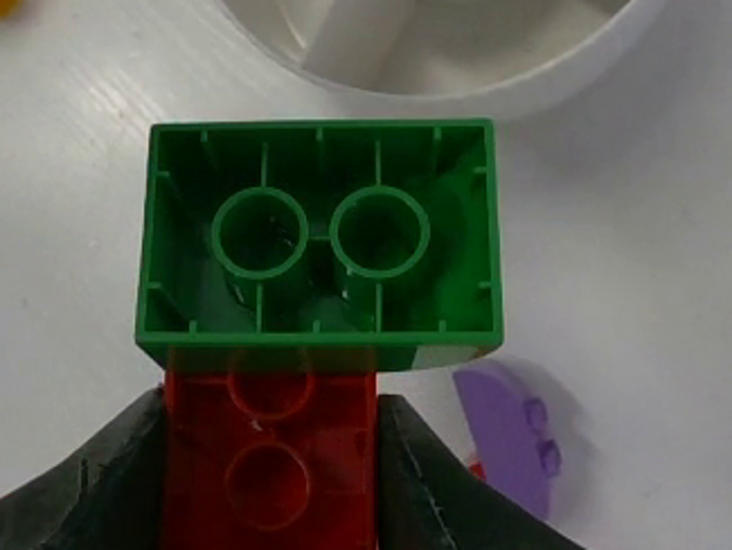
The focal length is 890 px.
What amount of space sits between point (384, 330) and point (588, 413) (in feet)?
0.72

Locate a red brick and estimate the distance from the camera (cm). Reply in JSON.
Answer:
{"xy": [269, 542], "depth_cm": 12.4}

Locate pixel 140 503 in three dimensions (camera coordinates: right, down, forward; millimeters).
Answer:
(-29, 29, 111)

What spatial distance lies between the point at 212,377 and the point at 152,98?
25.2cm

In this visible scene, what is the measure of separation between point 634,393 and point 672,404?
1.3cm

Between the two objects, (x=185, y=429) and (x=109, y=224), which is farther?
(x=109, y=224)

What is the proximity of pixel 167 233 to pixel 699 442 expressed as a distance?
247 millimetres

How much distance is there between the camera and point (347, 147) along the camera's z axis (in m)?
0.12

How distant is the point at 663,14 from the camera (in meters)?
0.31

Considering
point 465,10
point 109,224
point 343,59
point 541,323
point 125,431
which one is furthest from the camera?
point 109,224

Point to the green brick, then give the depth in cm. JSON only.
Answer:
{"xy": [318, 244], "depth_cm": 12.0}

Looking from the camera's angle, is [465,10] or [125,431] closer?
[125,431]

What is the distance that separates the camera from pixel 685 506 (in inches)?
12.38

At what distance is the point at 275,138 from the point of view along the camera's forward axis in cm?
12.2

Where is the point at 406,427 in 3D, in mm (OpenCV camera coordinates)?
(6, 21, 124)

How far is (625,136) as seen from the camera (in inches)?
12.42

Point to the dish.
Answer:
[604,12]

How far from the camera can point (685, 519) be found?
1.032ft

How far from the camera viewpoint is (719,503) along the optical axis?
1.023ft

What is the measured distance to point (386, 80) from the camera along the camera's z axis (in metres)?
0.31
